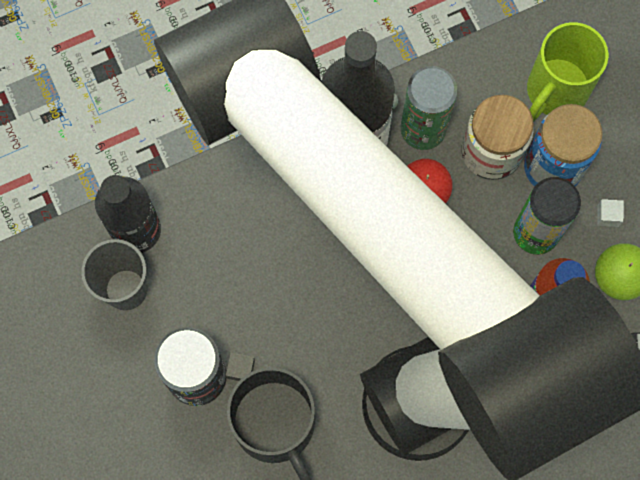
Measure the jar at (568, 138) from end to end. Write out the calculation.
True span ≈ 8.6 cm
Endpoints: (550, 176), (584, 107)
Apparent span = √((584 − 550)² + (176 − 107)²) = 77 px
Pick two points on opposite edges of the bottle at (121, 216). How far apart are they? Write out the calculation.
True span ≈ 5.4 cm
Endpoints: (104, 225), (150, 202)
Apparent span = √((150 − 104)² + (225 − 202)²) = 51 px
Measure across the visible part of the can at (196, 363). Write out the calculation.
True span ≈ 6.4 cm
Endpoints: (162, 381), (219, 352)
Apparent span = √((219 − 162)² + (381 − 352)²) = 64 px
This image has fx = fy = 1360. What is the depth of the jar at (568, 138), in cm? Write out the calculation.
Depth = focal length × true span / apparent span = 1360 × 8.6 / 77 = 151.9 cm
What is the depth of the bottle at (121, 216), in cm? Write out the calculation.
Depth = focal length × true span / apparent span = 1360 × 5.4 / 51 = 144.0 cm
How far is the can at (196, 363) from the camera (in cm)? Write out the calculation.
Depth = focal length × true span / apparent span = 1360 × 6.4 / 64 = 136.0 cm
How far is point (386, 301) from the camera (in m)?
1.51
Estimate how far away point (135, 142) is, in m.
2.55
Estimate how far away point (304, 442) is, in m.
1.41
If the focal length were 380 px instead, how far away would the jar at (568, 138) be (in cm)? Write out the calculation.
Depth = focal length × true span / apparent span = 380 × 8.6 / 77 = 42.4 cm
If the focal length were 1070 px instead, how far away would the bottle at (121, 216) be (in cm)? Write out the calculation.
Depth = focal length × true span / apparent span = 1070 × 5.4 / 51 = 113.3 cm
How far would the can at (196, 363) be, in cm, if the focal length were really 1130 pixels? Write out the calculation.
Depth = focal length × true span / apparent span = 1130 × 6.4 / 64 = 113.0 cm
